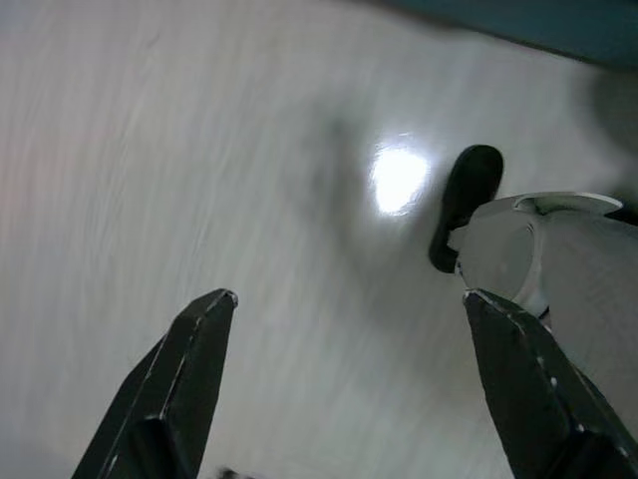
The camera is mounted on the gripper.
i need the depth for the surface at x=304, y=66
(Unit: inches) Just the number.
23.3
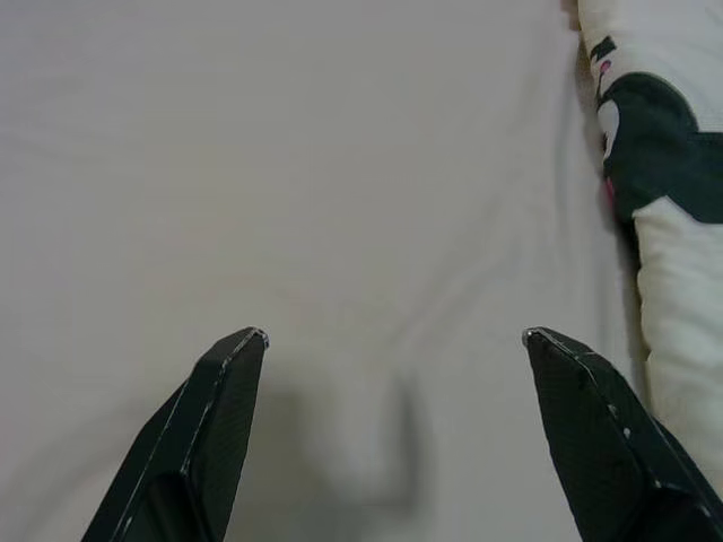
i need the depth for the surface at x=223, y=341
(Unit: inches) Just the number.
4.0
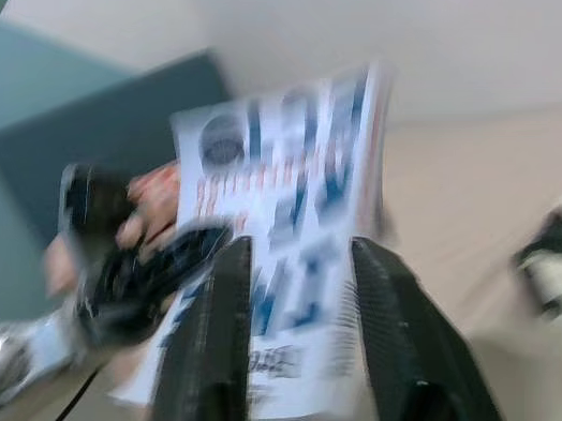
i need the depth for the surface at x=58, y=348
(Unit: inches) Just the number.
13.0
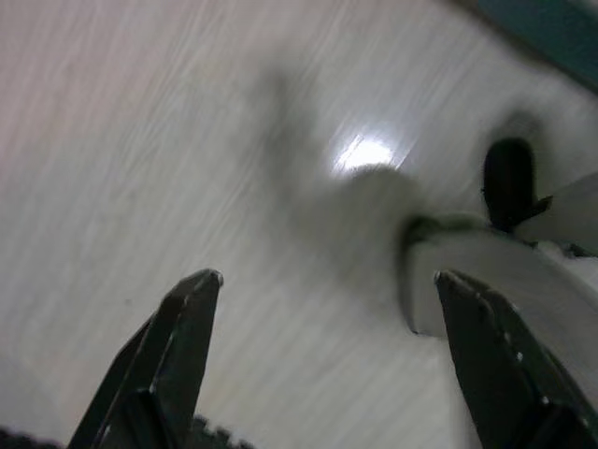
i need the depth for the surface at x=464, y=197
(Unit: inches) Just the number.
23.1
